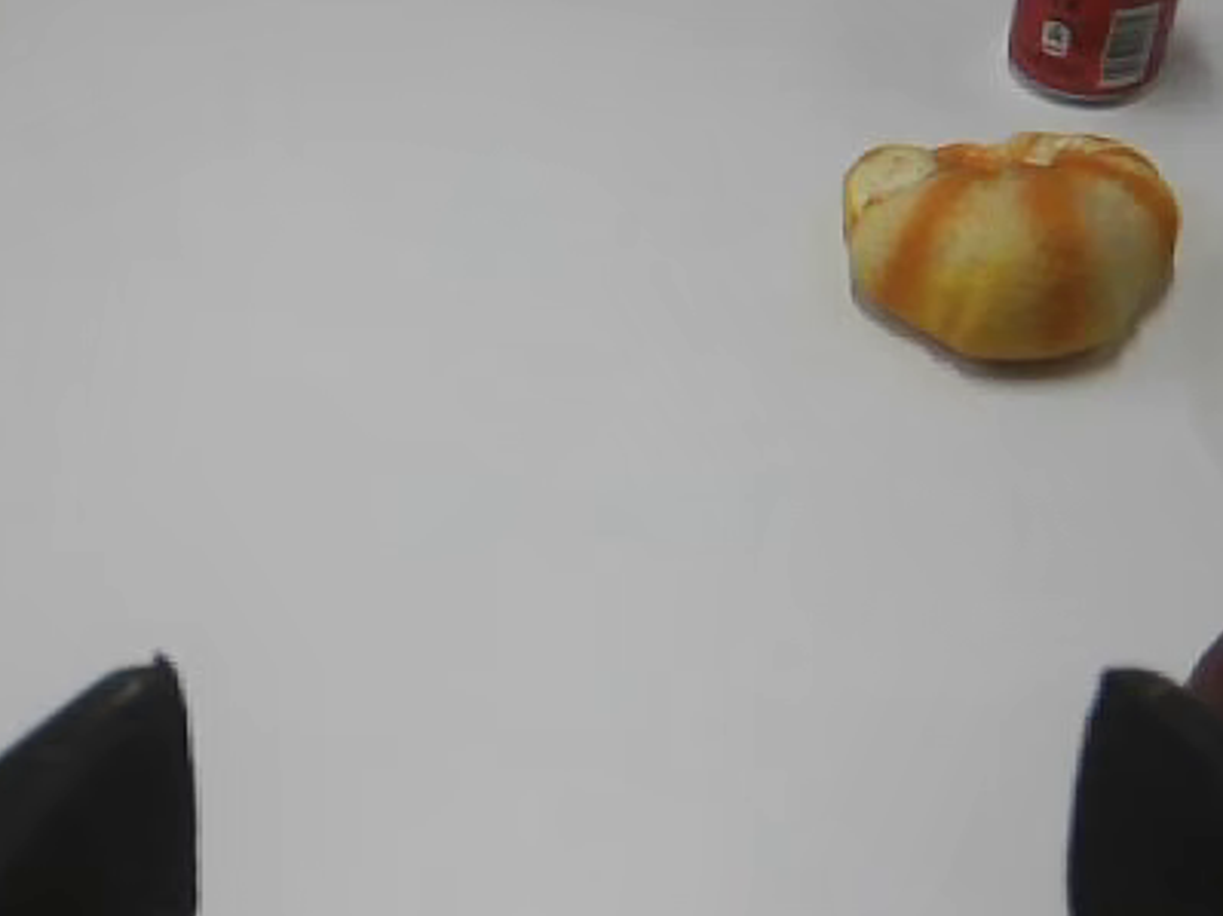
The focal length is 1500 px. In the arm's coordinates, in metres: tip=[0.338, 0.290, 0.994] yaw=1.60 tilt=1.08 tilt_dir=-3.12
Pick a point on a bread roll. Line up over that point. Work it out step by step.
Bread roll: at (1016, 243)
Spot straight below the gripper: below the image
Gap right in the image: about 0.123 m
Gap up in the image: about 0.274 m
Image right, in the arm's axes = (cos(yaw), sin(yaw)) = (cos(1.60), sin(1.60)) = (-0.029, 1.000)
Image up, in the arm's axes = (-sin(yaw), cos(yaw)) = (-1.000, -0.029)
Move = gap right * image right + gap up * image up = 0.123 * (-0.029, 1.000) + 0.274 * (-1.000, -0.029) = (-0.278, 0.115) m
Goal = tip + move = (0.338, 0.290) + (-0.278, 0.115) = (0.060, 0.405) m
Length of the move = sqrt((-0.278)^2 + 0.115^2) = 0.301 m
Lined up to begin with (within 0.02 m)? 0.301 >= 0.02, so no
